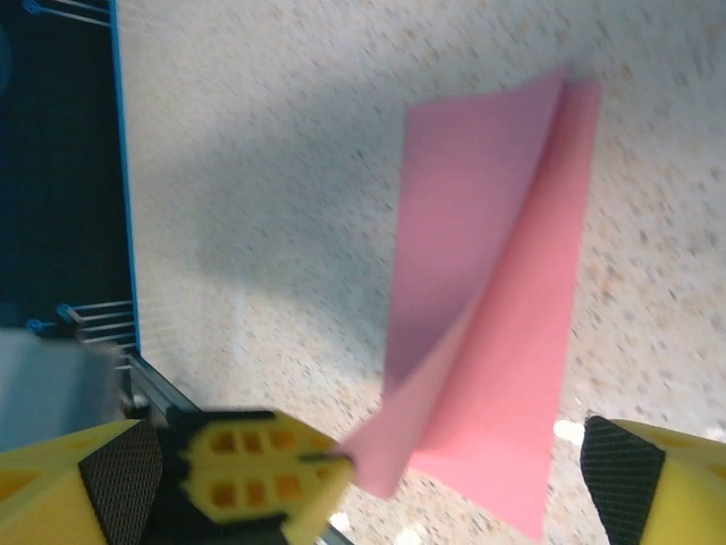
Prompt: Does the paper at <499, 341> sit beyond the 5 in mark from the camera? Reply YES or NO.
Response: YES

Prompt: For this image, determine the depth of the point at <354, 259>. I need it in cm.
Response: 27 cm

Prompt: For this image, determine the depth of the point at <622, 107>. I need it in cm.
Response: 15 cm

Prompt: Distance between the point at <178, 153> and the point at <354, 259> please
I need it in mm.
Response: 316 mm

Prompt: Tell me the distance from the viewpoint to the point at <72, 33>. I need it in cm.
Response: 65 cm

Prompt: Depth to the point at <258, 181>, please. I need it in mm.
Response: 352 mm

